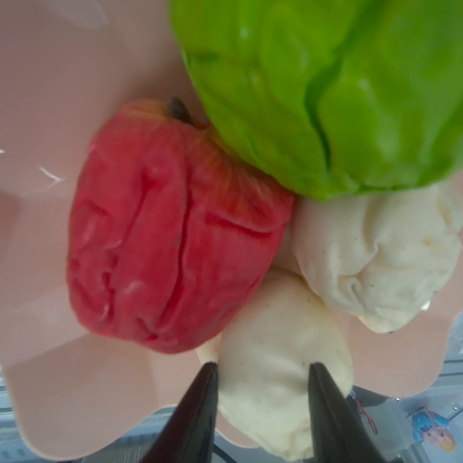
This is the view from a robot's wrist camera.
- Find how much the green round fruit @ column 327, row 92 is above or below the end effector axis, per the wrist camera. (Unit: centimetres)
- 8.6 cm up
- State the gripper-frame displacement from the fingertips to the peach plate @ column 24, row 64. (Unit: centimetres)
- 5.9 cm to the left; 9.2 cm up; 1.6 cm forward
- Is the green round fruit @ column 327, row 92 right of the gripper or left of it?
- right
